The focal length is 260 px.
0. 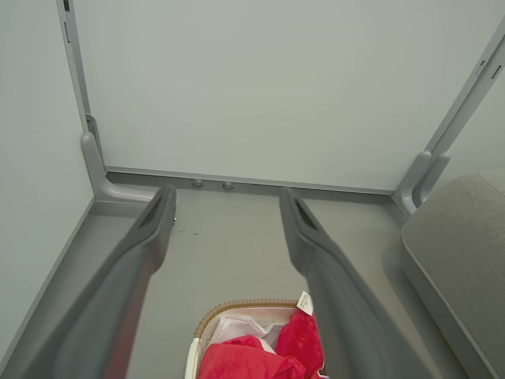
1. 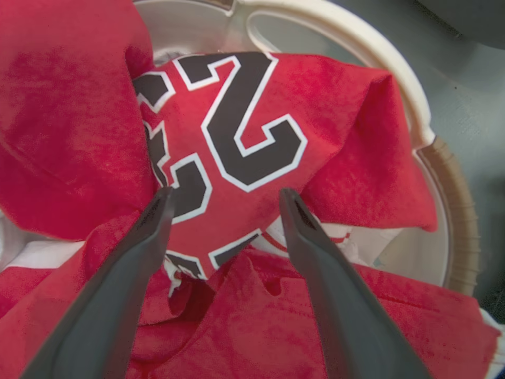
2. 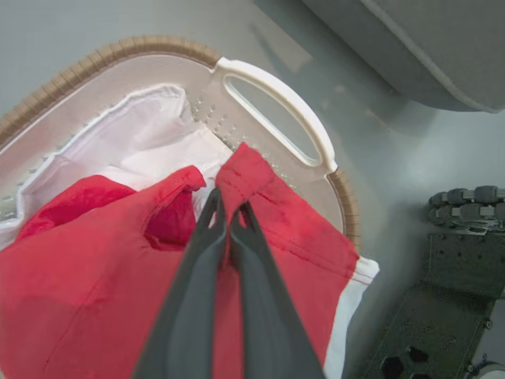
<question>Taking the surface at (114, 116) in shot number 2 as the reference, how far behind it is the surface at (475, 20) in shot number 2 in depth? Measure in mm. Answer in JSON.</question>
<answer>{"estimate_mm": 54}</answer>
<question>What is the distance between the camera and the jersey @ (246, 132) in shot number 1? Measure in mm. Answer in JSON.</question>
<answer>{"estimate_mm": 115}</answer>
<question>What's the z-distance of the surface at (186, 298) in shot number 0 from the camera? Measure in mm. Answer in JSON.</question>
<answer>{"estimate_mm": 552}</answer>
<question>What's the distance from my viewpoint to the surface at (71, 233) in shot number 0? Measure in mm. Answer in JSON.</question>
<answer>{"estimate_mm": 504}</answer>
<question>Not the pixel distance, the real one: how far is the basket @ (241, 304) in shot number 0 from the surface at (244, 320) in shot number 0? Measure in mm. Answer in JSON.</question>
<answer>{"estimate_mm": 36}</answer>
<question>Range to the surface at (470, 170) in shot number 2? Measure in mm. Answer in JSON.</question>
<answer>{"estimate_mm": 508}</answer>
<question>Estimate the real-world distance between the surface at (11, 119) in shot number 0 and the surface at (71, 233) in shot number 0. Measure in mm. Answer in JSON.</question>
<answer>{"estimate_mm": 287}</answer>
